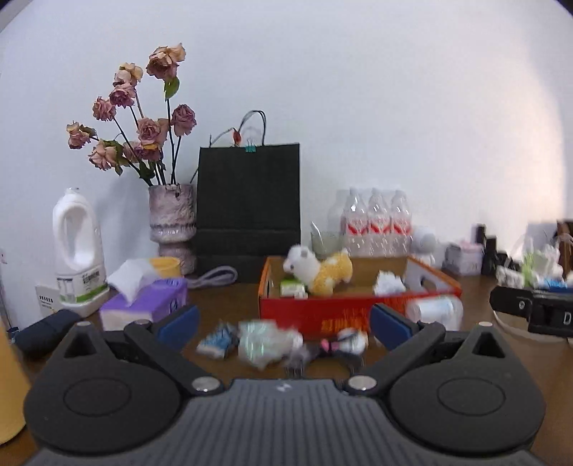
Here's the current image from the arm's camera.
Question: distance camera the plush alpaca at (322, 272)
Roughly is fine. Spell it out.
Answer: fifty-three centimetres

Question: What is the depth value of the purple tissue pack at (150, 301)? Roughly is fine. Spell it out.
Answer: thirty-four centimetres

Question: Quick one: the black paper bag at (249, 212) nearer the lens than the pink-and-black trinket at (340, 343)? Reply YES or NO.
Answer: NO

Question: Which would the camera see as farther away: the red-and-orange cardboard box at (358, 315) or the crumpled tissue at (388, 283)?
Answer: the crumpled tissue

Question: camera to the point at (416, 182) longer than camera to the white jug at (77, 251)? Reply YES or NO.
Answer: YES

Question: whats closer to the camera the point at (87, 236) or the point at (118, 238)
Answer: the point at (87, 236)

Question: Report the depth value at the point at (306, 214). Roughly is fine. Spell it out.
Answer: seventy-three centimetres

